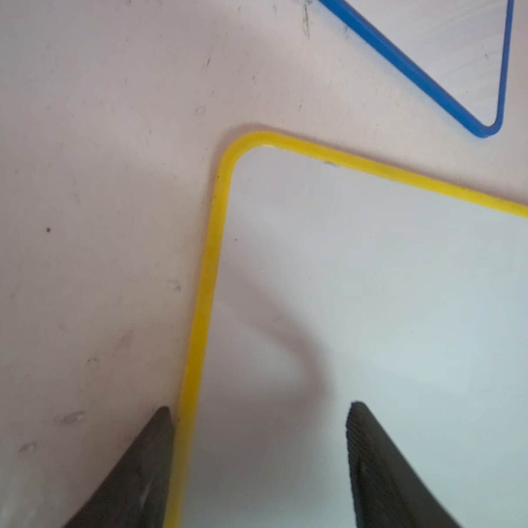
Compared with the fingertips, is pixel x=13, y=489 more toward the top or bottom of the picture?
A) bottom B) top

A

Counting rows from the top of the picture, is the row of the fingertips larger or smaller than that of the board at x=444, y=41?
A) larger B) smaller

A

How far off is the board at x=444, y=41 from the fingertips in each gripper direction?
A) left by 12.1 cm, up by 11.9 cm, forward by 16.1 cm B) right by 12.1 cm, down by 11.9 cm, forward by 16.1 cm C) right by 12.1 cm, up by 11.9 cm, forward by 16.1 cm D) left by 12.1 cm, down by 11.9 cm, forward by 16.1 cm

C

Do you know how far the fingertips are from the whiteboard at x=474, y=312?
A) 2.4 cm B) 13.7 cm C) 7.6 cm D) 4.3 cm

B

